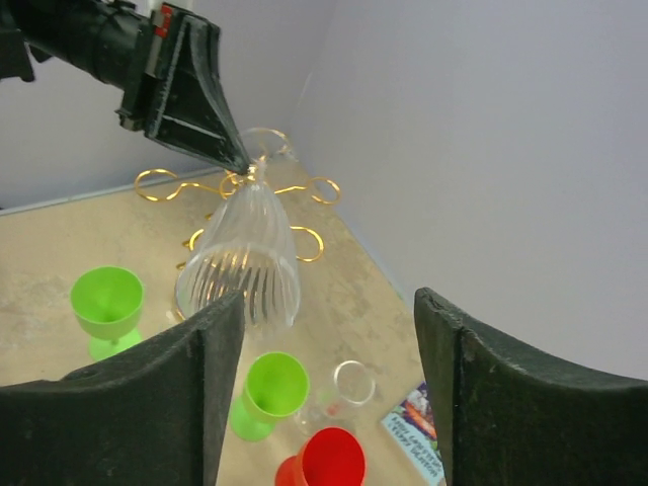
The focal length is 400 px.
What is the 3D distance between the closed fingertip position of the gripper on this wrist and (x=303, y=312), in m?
0.641

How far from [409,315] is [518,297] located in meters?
0.242

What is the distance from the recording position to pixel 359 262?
0.907 m

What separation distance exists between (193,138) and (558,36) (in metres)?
0.513

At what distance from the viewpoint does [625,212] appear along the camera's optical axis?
540 mm

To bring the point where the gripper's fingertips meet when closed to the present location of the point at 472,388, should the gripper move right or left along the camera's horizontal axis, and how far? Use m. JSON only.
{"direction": "right", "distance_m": 0.032}

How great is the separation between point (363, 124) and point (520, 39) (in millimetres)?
342

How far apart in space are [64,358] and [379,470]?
0.524 m

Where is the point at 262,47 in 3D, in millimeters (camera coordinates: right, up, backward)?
(-135, 398, -780)

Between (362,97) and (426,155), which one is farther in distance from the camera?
(362,97)

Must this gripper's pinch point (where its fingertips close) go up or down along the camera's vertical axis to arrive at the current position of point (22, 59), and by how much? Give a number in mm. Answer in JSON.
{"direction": "up", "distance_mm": 153}

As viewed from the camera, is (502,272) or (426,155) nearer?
(502,272)

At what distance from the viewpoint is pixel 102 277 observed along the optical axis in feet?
1.728

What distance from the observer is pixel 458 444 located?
0.098 metres

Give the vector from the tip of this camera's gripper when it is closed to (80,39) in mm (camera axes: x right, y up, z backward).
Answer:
(-188, 173, -146)

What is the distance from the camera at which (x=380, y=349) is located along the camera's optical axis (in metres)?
0.790

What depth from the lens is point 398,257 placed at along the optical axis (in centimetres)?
87.8

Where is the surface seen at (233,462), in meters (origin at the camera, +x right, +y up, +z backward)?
(-0.145, -0.318, -0.587)

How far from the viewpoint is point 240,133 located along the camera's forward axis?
93.9cm

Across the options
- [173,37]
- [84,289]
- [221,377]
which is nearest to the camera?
[221,377]

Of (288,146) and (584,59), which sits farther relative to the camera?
(288,146)

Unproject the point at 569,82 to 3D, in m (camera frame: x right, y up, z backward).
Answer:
(0.331, 0.230, -0.544)

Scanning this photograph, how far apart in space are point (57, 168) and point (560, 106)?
2.798 feet

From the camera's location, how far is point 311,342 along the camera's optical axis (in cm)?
74.6

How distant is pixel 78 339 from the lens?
610 mm

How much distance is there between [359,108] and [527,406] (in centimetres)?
83.9

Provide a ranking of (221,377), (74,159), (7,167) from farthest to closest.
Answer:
(74,159) → (7,167) → (221,377)
